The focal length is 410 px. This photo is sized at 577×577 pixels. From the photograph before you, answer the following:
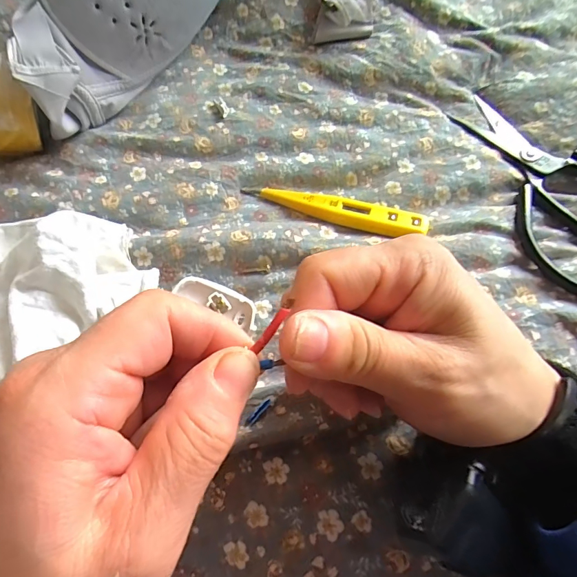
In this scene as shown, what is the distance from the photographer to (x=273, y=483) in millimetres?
198

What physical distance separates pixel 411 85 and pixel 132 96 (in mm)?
215

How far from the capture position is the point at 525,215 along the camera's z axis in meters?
0.27

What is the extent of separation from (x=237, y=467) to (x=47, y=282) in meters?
0.15

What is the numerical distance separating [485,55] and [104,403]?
366 millimetres

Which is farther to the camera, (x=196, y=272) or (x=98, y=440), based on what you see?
(x=196, y=272)

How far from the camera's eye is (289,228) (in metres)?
0.26

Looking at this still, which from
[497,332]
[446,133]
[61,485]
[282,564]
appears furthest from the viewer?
[446,133]

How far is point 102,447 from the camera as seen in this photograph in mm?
105

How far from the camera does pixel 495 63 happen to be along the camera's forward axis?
321 millimetres

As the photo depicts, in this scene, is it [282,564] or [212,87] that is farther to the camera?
[212,87]

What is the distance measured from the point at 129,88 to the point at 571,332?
1.116 feet

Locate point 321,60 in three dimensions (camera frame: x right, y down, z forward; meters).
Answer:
(0.026, -0.178, 0.316)

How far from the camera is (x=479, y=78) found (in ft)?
1.06

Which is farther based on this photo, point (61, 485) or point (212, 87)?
point (212, 87)

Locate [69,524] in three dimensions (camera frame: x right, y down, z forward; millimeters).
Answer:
(-52, 56, 96)

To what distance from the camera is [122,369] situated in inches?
4.36

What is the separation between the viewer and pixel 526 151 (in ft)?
0.95

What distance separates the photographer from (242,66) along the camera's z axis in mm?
323

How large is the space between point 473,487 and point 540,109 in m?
0.29

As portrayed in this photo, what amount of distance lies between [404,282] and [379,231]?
12.8 cm

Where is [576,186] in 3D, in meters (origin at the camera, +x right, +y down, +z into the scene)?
(0.201, -0.071, 0.283)

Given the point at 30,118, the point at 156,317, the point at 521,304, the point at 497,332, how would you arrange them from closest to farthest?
the point at 156,317, the point at 497,332, the point at 521,304, the point at 30,118
